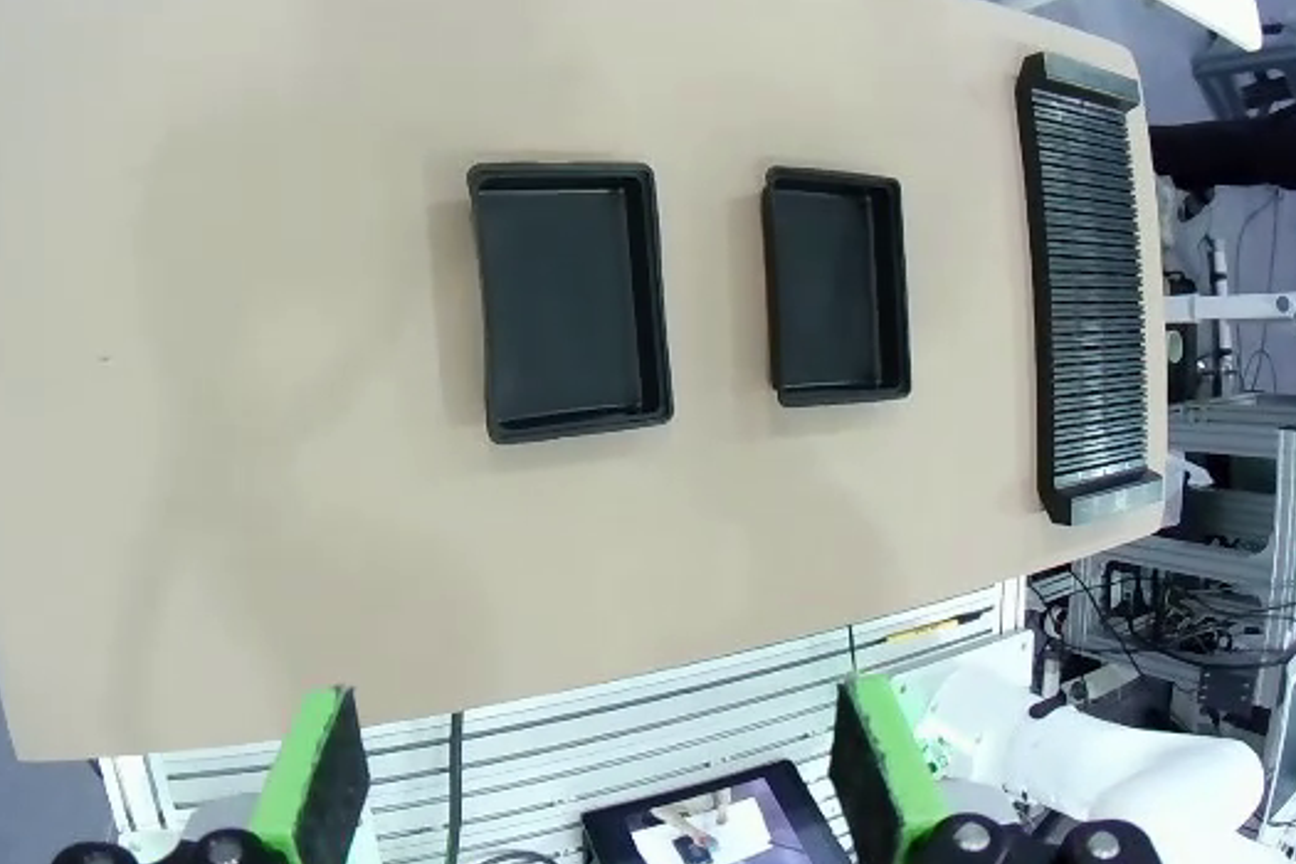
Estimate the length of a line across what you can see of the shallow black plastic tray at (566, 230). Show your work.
True size ≈ 12.7 cm
Edges: (484, 304), (659, 290)
Apparent size = √((659 − 484)² + (304 − 290)²) = 176 px
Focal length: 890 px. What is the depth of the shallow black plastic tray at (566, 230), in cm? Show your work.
Distance from the camera = focal length × true size / apparent size = 890 × 12.7 / 176 = 64.2 cm
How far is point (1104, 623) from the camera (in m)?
1.944
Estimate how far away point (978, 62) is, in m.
0.780
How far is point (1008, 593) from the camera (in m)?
1.015
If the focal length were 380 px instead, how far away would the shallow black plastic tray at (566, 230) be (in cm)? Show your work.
Distance from the camera = focal length × true size / apparent size = 380 × 12.7 / 176 = 27.4 cm
